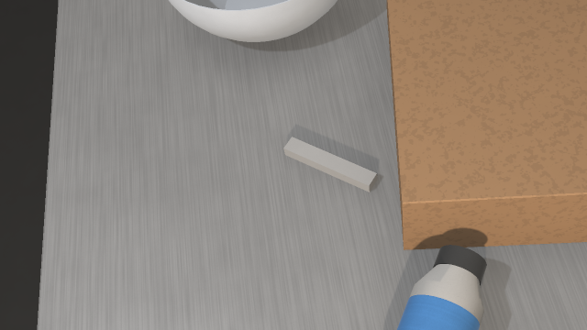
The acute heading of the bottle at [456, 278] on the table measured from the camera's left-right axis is 66 degrees.
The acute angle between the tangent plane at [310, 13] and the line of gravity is 17 degrees.
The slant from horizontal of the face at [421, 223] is 90 degrees.
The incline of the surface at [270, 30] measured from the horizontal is 69 degrees.
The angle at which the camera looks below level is 56 degrees.
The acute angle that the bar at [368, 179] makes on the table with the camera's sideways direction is 32 degrees.
